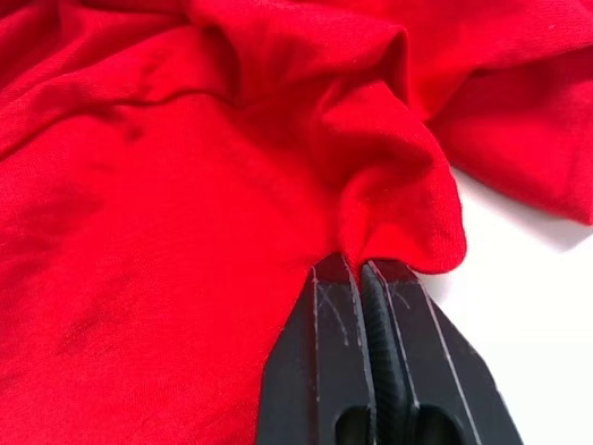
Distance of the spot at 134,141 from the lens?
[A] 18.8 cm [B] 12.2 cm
B
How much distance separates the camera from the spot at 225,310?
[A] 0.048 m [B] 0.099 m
B
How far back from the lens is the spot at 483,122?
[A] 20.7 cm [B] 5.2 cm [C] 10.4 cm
C
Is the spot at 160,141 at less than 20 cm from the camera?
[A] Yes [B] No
A
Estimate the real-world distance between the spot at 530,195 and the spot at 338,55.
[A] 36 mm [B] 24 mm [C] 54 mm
C
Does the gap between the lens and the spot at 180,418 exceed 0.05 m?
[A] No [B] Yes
B
